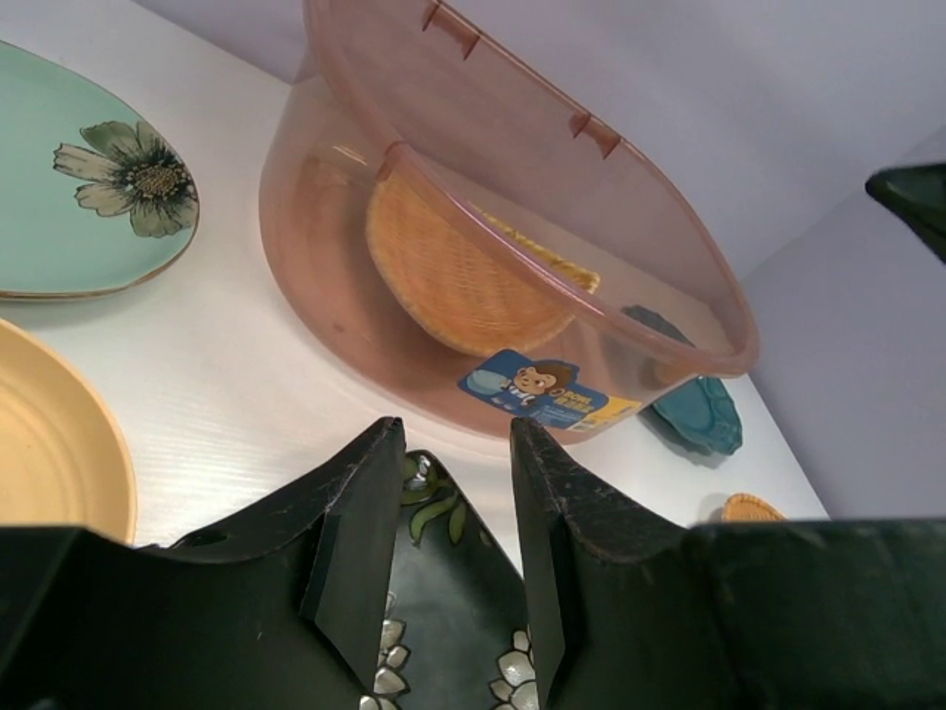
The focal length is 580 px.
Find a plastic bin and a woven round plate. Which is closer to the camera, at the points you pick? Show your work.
Plastic bin: at (467, 235), depth: about 28.4 cm
Woven round plate: at (744, 509), depth: about 57.9 cm
Compare the depths: 28.4 < 57.9
Answer: plastic bin
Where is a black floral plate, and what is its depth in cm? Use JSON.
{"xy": [454, 651], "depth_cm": 30.2}
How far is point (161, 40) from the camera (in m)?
0.476
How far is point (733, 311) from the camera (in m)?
0.485
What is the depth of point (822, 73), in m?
0.677
